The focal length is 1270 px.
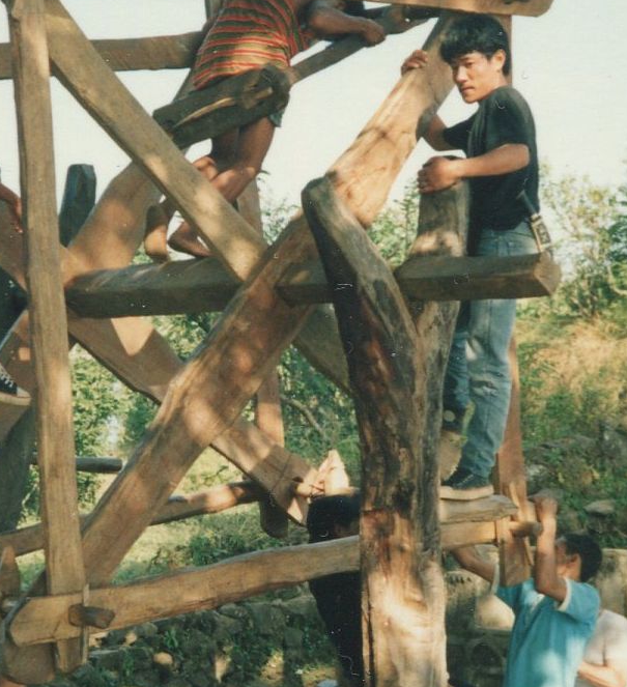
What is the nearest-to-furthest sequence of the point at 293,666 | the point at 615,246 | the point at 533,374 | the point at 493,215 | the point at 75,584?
the point at 75,584 < the point at 493,215 < the point at 293,666 < the point at 533,374 < the point at 615,246

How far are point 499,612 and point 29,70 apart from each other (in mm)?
6323

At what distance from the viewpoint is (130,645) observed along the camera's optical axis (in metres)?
7.80

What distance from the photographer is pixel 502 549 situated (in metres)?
4.95

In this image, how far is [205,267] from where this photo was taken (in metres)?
4.11

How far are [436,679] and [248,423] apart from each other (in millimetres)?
1803

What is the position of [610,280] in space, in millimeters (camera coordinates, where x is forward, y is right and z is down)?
(15315, 3520, -738)

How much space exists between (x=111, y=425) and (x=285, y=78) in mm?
12178

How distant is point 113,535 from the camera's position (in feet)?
11.8

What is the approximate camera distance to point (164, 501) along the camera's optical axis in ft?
12.2

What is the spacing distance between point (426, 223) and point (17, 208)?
175cm

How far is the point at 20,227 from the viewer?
16.6 ft

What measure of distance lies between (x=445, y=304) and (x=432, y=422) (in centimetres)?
40

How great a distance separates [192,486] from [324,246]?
366 inches

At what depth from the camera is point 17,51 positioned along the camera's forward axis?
11.1 feet

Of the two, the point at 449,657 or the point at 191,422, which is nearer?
the point at 191,422

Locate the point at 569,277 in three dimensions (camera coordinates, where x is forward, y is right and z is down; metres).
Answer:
(16.03, 3.17, -0.81)

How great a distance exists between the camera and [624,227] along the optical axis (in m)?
16.3

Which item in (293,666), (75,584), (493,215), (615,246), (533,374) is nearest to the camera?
(75,584)

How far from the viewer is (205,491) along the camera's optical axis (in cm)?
592

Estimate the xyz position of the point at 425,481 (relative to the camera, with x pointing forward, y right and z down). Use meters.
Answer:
(3.80, 0.34, 0.41)

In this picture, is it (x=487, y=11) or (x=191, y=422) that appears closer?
(x=191, y=422)

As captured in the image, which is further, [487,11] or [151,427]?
[487,11]
